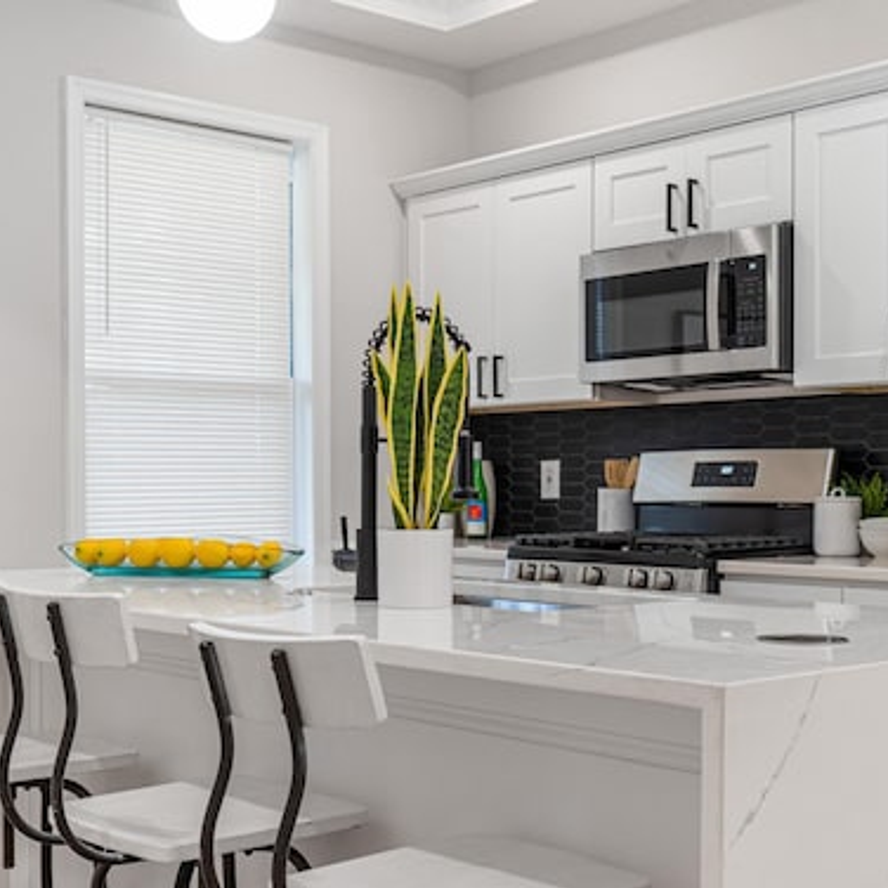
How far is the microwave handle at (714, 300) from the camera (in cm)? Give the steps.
Edge pixels: (712, 260), (714, 351)
True span ~ 26.5 cm
Span in pixels = sqrt((714 - 712)**2 + (351 - 260)**2) = 91 px
Focal length ~ 1500 px
Distance = focal length * true span / span in pixels = 1500 * 26.5 / 91 = 436.8 cm
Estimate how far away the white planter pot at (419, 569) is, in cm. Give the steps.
Edge pixels: (415, 529), (415, 609)
True span ~ 13.2 cm
Span in pixels = 609 - 529 = 80 px
Distance = focal length * true span / span in pixels = 1500 * 13.2 / 80 = 247.5 cm
